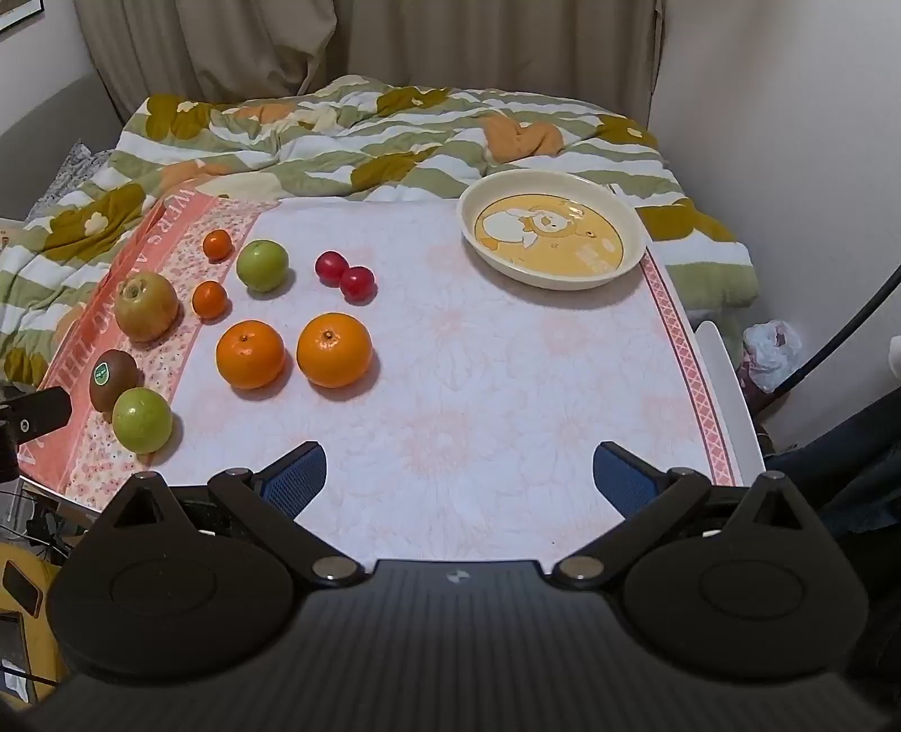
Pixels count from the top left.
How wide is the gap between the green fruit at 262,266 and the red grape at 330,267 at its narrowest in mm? About 30mm.
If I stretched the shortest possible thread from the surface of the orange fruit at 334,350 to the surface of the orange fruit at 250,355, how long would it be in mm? About 16mm.
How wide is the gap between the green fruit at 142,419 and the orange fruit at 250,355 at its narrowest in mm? About 53mm.
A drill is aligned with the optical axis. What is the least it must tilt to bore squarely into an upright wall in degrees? About 55 degrees.
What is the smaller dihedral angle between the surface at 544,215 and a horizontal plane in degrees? About 2 degrees.
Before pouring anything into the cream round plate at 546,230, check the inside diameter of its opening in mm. About 191mm.
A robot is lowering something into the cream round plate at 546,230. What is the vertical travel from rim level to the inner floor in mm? About 29mm.
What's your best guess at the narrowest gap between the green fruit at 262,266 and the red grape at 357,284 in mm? About 61mm.
